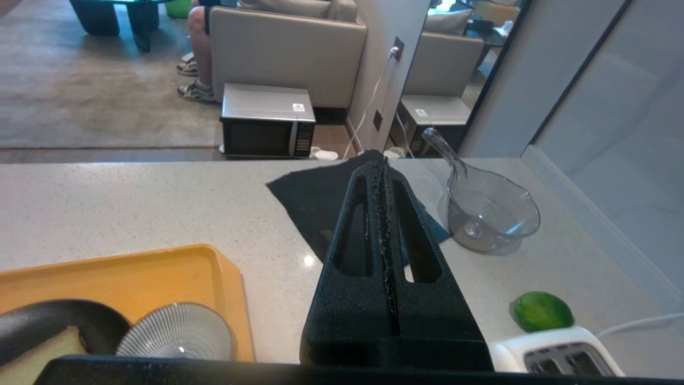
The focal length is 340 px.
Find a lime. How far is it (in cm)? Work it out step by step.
Pixel: (542, 309)
Endpoints: (512, 314), (568, 306)
Apparent size = sqrt((568 - 512)^2 + (314 - 306)^2) = 57 px
True size ≈ 8.3 cm
Distance from the camera = focal length * true size / apparent size = 340 * 8.3 / 57 = 49.5 cm
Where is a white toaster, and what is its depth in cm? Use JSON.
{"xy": [556, 355], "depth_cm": 33.9}
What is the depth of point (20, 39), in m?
2.343
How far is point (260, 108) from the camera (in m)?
1.840
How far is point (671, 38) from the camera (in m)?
0.606
